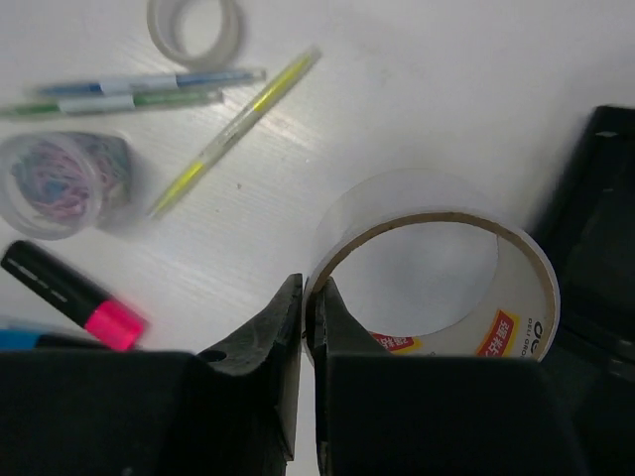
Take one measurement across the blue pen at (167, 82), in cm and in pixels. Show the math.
Physical size ≈ 15.1 cm
Edge pixels: (35, 92), (265, 75)
Size in pixels = √((265 - 35)² + (92 - 75)²) = 231 px
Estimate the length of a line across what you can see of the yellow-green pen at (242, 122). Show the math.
Physical size ≈ 15.6 cm
Edge pixels: (150, 216), (316, 48)
Size in pixels = √((316 - 150)² + (216 - 48)²) = 236 px
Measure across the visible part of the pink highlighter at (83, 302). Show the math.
Physical size ≈ 10.6 cm
Edge pixels: (9, 248), (136, 340)
Size in pixels = √((136 - 9)² + (340 - 248)²) = 157 px
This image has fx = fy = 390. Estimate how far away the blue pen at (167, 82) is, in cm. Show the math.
Distance = focal length · physical size / size in pixels = 390 · 15.1 / 231 = 25.5 cm
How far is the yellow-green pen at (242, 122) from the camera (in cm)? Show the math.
Distance = focal length · physical size / size in pixels = 390 · 15.6 / 236 = 25.8 cm
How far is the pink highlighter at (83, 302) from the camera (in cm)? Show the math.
Distance = focal length · physical size / size in pixels = 390 · 10.6 / 157 = 26.3 cm
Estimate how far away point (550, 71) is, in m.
0.24
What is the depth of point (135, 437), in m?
0.03
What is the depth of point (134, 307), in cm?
27.9
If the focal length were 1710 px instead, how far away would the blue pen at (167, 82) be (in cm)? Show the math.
Distance = focal length · physical size / size in pixels = 1710 · 15.1 / 231 = 111.8 cm
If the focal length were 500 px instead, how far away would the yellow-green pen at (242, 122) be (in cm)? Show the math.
Distance = focal length · physical size / size in pixels = 500 · 15.6 / 236 = 33.1 cm
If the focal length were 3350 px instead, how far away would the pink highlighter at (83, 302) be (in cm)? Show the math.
Distance = focal length · physical size / size in pixels = 3350 · 10.6 / 157 = 226.2 cm
